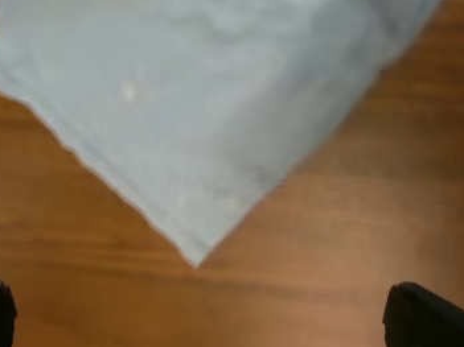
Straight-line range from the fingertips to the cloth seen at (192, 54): 16 centimetres.
